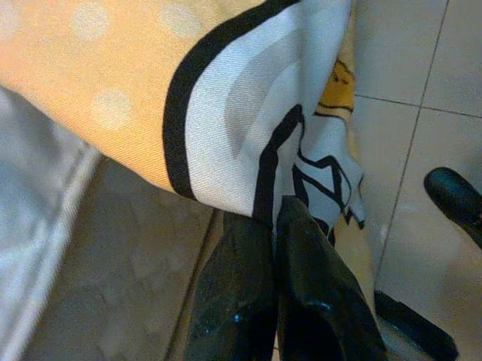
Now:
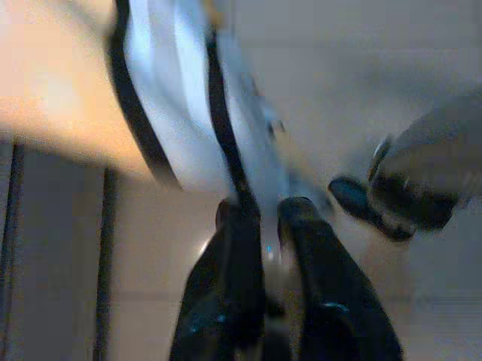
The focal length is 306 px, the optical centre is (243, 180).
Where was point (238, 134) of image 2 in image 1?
moved
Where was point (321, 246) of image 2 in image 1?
on the gripper
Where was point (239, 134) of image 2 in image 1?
moved
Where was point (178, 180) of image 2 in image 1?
moved
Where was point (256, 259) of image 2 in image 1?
on the gripper
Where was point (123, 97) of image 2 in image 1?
moved
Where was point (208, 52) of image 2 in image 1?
moved
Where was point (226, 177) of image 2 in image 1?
moved
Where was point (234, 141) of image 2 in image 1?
moved
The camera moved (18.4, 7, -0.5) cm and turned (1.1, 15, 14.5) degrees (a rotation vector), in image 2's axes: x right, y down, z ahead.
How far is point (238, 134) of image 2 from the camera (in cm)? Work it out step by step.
Match in image 1: it moved, so can't triangulate
Estimated depth ≈ 9.5 cm
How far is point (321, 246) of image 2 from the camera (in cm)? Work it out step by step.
Match in image 1: it moves with the camera, so can't triangulate
Estimated depth ≈ 7.0 cm
